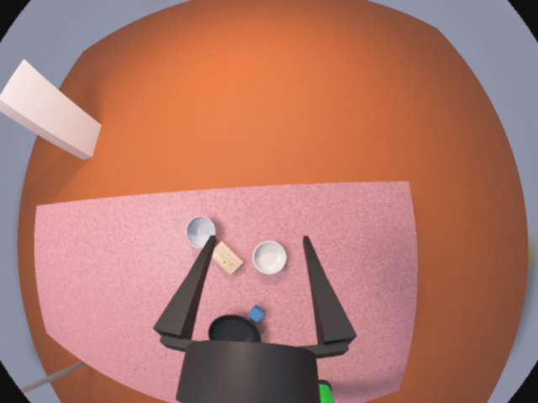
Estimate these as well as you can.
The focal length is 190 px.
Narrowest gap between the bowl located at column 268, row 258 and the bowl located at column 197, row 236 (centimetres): 10.7cm
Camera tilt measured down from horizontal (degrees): 78°
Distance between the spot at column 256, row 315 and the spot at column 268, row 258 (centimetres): 15.5cm
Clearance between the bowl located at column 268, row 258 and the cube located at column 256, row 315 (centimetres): 9.4cm
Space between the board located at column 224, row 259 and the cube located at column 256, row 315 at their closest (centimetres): 10.4cm
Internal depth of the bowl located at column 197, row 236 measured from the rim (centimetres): 2.9cm
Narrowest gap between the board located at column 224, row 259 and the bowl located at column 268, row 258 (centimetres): 2.6cm
